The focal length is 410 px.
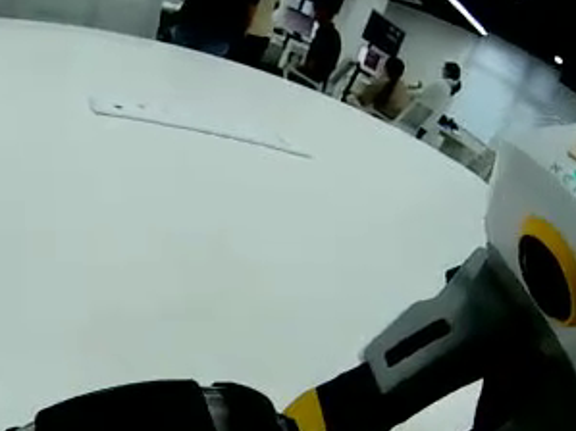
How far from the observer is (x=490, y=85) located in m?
5.756

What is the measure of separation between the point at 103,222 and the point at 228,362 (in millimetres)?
125

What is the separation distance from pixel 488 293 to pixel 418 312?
0.098 ft

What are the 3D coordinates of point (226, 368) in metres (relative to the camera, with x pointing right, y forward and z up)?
(-0.030, 0.197, -0.078)

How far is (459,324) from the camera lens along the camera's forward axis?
0.469ft

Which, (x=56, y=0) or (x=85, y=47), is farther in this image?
(x=56, y=0)

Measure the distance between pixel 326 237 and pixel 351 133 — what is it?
54.3 cm

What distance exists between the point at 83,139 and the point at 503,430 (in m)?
0.367

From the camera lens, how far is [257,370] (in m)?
0.206

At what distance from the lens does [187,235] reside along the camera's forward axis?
27.9 cm

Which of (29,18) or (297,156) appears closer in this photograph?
(297,156)

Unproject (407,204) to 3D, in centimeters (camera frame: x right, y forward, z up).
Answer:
(18.8, 62.1, 2.0)

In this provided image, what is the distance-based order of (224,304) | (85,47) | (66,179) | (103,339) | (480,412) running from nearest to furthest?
(480,412)
(103,339)
(224,304)
(66,179)
(85,47)

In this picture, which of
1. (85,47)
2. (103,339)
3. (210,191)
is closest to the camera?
(103,339)

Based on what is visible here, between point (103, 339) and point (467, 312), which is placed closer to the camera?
point (467, 312)

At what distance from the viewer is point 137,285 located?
21.5 cm

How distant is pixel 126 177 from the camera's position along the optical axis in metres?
0.306

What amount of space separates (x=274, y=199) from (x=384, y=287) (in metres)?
0.133

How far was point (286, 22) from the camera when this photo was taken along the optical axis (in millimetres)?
3727

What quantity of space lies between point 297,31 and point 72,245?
397.0 cm

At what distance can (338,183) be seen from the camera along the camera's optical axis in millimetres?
535

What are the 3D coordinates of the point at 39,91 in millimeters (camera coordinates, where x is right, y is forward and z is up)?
(-270, 390, 153)

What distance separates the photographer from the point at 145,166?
1.106 ft
